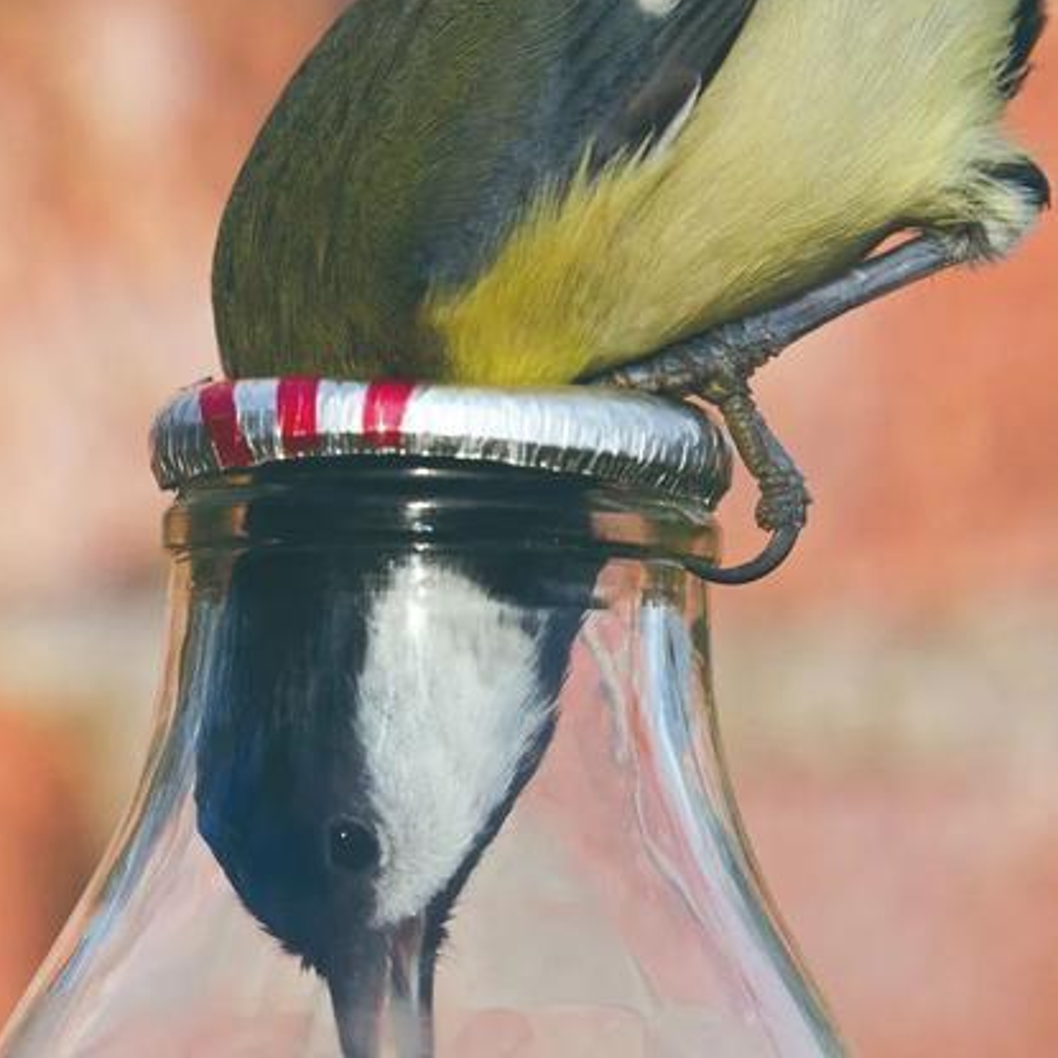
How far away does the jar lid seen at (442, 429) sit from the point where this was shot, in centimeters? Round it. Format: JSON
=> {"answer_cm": 35}
